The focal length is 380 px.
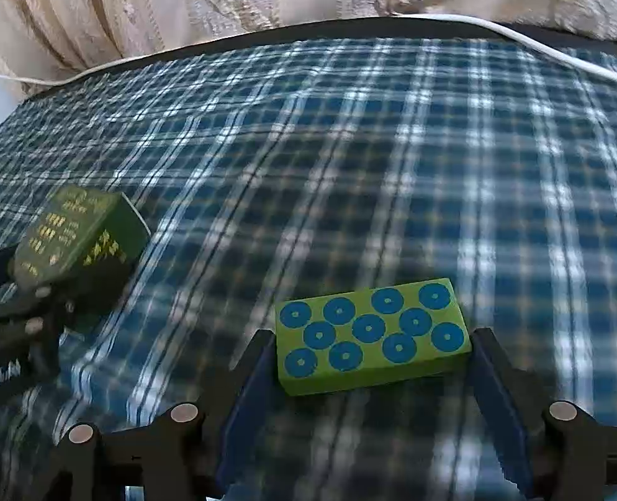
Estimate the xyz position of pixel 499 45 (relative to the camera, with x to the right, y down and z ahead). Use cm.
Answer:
(14.8, -16.7, 24.8)

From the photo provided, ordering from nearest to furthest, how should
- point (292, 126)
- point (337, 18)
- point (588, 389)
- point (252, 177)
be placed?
point (588, 389) < point (252, 177) < point (292, 126) < point (337, 18)

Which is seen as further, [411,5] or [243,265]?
[411,5]

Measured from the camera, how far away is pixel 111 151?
0.274 meters

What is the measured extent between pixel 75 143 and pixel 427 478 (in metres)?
0.379

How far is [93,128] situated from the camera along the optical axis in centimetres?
31.8

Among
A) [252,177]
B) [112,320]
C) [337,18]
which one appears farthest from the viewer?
[337,18]

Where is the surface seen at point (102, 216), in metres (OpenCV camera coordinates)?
(-0.097, -0.015, 0.160)

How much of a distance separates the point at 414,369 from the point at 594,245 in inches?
3.97

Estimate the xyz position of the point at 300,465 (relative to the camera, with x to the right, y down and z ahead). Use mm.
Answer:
(-5, 71, 113)

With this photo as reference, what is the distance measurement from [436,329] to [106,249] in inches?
5.73

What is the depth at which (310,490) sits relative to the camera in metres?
0.107

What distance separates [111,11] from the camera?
0.371 m

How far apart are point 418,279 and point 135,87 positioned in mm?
358

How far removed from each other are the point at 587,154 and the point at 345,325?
16.3 centimetres

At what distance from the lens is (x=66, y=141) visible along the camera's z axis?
1.056ft

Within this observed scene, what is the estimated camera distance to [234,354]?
143mm

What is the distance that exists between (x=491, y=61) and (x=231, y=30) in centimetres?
27.8

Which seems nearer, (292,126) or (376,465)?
(376,465)

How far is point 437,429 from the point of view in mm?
109

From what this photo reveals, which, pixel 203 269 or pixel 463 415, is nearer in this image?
pixel 463 415

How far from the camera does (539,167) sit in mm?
163

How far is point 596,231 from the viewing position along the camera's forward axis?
134 millimetres
